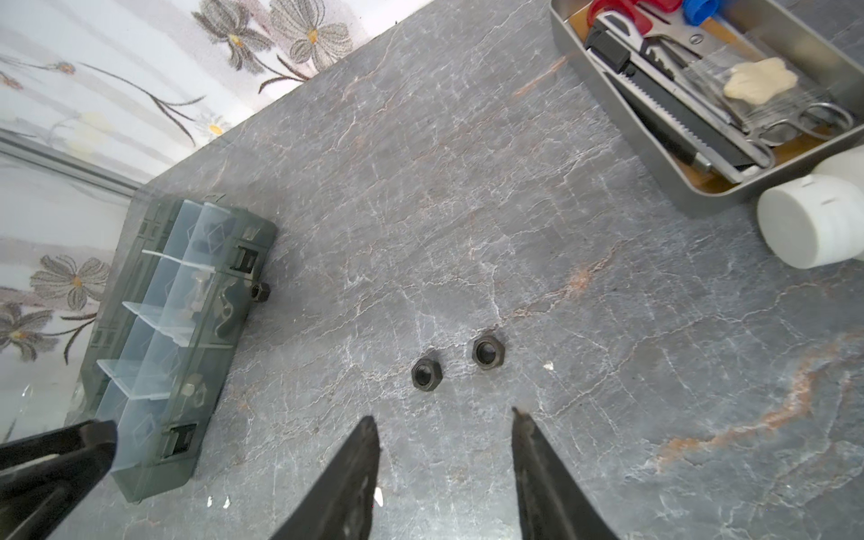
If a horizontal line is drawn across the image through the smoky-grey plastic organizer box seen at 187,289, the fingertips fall below it.
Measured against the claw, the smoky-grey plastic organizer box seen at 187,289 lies left.
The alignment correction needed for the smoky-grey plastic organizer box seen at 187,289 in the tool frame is 300 mm to the left and 105 mm down.
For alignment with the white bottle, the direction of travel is right.
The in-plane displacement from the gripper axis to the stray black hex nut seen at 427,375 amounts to 10 mm to the left and 97 mm down.
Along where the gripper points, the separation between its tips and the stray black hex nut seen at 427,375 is 114 mm.
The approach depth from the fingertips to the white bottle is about 70 mm.
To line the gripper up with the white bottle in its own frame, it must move 47 mm up.
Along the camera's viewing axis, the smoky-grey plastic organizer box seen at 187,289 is 361 mm out.
